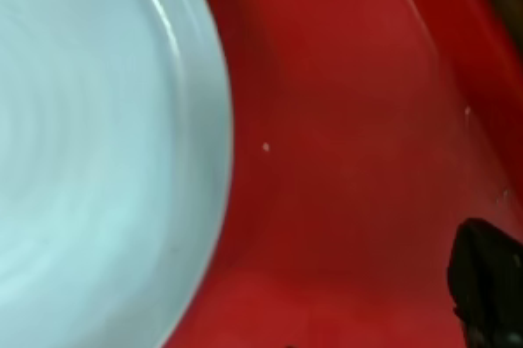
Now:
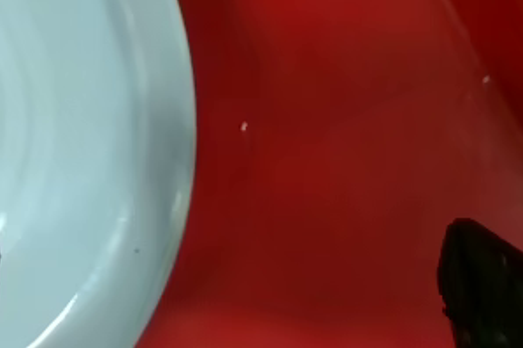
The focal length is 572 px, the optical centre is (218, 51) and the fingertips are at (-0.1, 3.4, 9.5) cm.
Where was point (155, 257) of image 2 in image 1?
[191, 254]
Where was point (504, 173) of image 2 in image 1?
[481, 189]
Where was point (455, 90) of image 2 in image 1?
[441, 118]
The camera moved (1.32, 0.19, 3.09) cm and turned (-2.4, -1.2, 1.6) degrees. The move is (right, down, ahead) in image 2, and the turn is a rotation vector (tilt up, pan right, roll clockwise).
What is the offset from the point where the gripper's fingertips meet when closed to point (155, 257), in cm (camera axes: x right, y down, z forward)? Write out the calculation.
Same point in image 1: (191, 254)
Lens distortion: small
Without the rotation = (191, 254) rotated by (2.4, 1.2, -1.6) degrees = (209, 228)
Shift in x = 209 - 155 = 54 px
Pixels from centre = 209 - 218 = -9 px
Depth = (focal length * move right - pixels from centre * move ahead) / shift = (572 * 1.32 - (-9) * 3.09) / 54 = (755.04 - (-27.81)) / 54 = 782.85 / 54 = 14.5 cm
Right of the camera = (x - centre x) * depth / focal length = (155 - 218) * 14.5 / 572 = -1.6 cm
Down from the camera = (y - centre y) * depth / focal length = (257 - 51) * 14.5 / 572 = 5.2 cm
From the fingertips = (right, down, depth) - fingertips = (-1.6, 5.2, 14.5) - (-0.1, 3.4, 9.5) = (-1.5, 1.8, 5.0) cm
Would closing now pinch that exact spot? no
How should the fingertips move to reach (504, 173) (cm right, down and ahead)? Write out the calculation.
Same point in image 1: (481, 189)
Lens distortion: small
Without the rotation = (481, 189) rotated by (2.4, 1.2, -1.6) degrees = (497, 158)
Shift in y = 158 - 173 = -15 px
Pixels from centre = 158 - 51 = 107 px
Depth = (focal length * move down - pixels from centre * move ahead) / shift = (572 * 0.19 - 107 * 3.09) / (-15) = (108.68 - 330.63) / (-15) = -221.95 / (-15) = 14.8 cm
Right of the camera = (x - centre x) * depth / focal length = (504 - 218) * 14.8 / 572 = 7.4 cm
Down from the camera = (y - centre y) * depth / focal length = (173 - 51) * 14.8 / 572 = 3.2 cm
From the fingertips = (right, down, depth) - fingertips = (7.4, 3.2, 14.8) - (-0.1, 3.4, 9.5) = (7.5, -0.2, 5.3) cm
Would closing now pinch that exact spot? no
